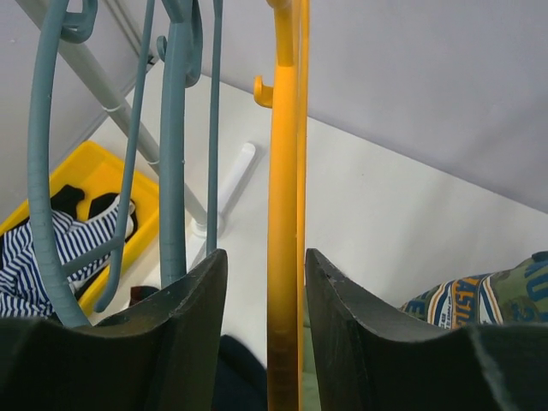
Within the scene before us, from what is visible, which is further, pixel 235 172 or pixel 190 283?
pixel 235 172

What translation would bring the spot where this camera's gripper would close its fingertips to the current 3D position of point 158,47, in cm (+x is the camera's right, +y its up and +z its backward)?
(-5.4, 10.1, -1.9)

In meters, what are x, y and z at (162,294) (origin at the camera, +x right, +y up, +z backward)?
(-0.031, -0.024, -0.091)

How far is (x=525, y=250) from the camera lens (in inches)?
21.90

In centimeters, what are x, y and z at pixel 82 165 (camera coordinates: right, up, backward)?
(-39.5, 8.8, -68.7)

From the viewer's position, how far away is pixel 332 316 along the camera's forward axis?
0.274ft

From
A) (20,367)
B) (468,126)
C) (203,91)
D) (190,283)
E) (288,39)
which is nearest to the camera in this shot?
(20,367)

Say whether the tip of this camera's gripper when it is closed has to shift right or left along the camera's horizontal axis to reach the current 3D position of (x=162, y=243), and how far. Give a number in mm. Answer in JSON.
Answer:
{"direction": "left", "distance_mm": 41}

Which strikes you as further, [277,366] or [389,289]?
[389,289]

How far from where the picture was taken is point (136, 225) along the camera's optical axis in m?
0.649

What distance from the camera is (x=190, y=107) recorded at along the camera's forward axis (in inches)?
29.87

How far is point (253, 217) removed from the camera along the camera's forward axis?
63.6cm

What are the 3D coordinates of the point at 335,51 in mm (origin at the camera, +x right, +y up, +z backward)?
(100, 254, -542)

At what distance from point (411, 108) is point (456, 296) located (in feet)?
1.046

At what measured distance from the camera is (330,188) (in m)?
0.641

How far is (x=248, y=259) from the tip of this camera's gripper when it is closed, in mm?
462

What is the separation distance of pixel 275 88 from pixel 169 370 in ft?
0.358

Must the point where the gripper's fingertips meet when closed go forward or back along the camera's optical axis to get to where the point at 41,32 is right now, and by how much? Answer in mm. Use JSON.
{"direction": "forward", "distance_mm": 21}

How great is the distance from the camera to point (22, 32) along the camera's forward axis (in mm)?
617

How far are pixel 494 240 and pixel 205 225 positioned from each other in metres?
0.502

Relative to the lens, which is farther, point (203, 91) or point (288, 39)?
point (203, 91)

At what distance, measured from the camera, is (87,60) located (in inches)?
10.28

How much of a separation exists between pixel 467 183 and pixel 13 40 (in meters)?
0.878

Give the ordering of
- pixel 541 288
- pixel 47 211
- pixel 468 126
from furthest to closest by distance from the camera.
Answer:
1. pixel 468 126
2. pixel 541 288
3. pixel 47 211

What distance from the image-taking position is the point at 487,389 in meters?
0.031

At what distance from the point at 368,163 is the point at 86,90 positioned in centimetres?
66.3

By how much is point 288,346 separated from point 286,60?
0.356 feet
